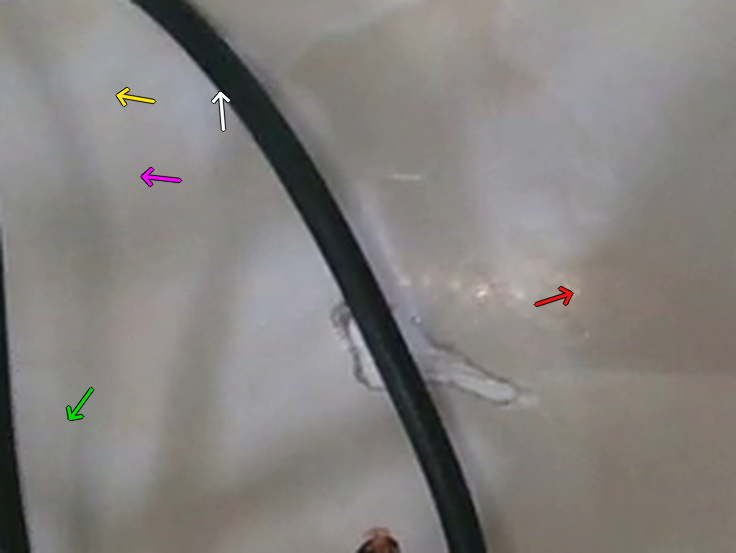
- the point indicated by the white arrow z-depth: 9.9 centimetres
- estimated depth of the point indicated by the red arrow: 8.9 centimetres
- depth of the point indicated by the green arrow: 10.4 centimetres
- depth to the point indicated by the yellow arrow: 10.2 centimetres
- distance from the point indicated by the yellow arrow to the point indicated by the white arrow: 1.0 centimetres
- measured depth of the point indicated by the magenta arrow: 10.1 centimetres
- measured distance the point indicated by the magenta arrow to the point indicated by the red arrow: 4.0 centimetres
